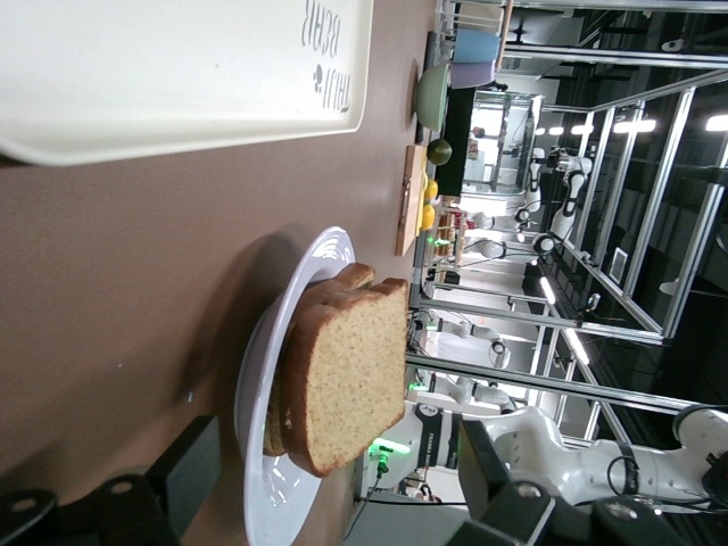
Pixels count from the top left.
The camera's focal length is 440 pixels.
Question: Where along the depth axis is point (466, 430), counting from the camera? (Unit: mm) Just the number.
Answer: 142

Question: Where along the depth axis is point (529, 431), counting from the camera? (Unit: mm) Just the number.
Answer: 847

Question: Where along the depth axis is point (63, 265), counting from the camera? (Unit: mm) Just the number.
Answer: 127

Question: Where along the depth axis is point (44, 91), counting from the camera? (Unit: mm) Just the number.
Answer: 110

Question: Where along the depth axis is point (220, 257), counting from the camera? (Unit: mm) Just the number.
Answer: 216

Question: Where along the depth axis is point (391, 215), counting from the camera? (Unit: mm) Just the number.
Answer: 806

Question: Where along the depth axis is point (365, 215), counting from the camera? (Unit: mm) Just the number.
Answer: 563

